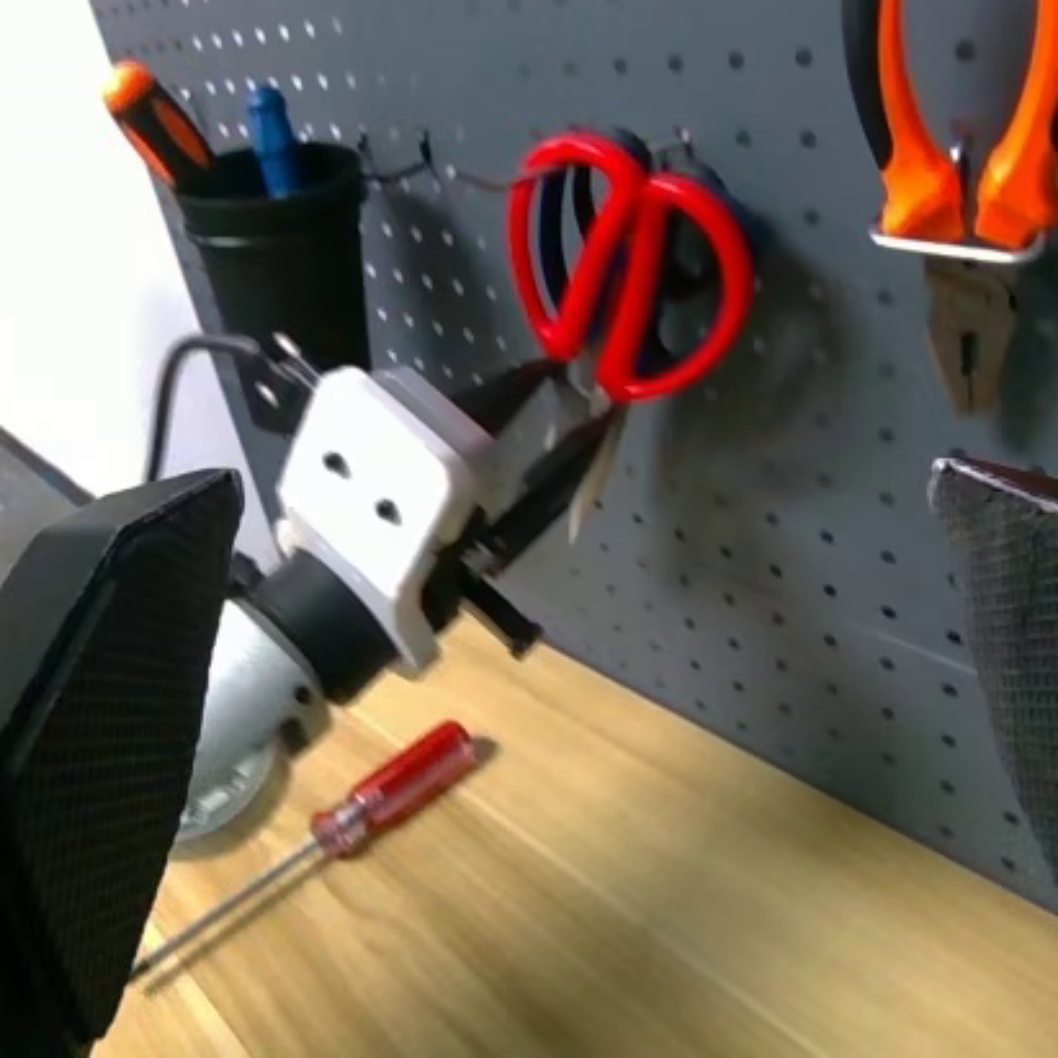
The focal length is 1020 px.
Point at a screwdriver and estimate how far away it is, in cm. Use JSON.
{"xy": [173, 145], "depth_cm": 40.4}
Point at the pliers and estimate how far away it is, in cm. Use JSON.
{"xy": [997, 220], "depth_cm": 26.3}
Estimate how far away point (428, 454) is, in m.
0.272
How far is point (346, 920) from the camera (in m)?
0.441
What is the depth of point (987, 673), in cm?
9.6
